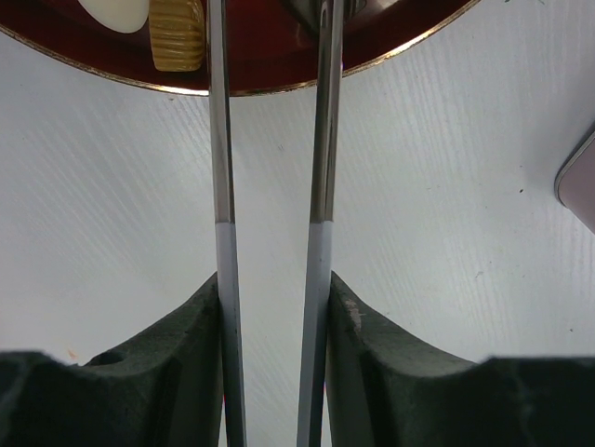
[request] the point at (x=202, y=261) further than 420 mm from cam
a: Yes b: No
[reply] b
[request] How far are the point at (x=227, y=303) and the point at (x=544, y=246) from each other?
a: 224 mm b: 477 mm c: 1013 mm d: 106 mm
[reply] a
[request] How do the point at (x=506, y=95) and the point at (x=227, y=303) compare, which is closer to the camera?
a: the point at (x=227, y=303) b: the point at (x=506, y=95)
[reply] a
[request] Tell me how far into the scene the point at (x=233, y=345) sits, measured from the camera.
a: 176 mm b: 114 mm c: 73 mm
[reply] b
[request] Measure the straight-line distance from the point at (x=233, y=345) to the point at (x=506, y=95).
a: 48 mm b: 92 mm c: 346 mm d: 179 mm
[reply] d
